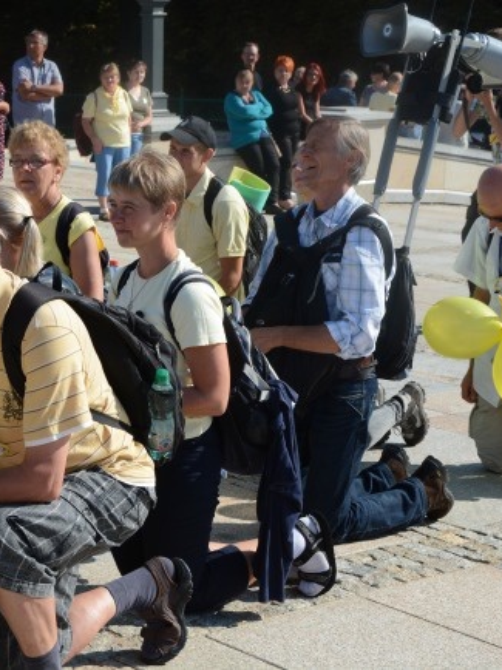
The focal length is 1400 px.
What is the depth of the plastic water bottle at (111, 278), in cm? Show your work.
Opposite edges: (115, 259), (108, 302)
True size ≈ 21.9 cm
Size in pixels = √((115 - 108)² + (302 - 259)²) = 44 px
Distance = focal length · true size / size in pixels = 1400 · 21.9 / 44 = 696.8 cm
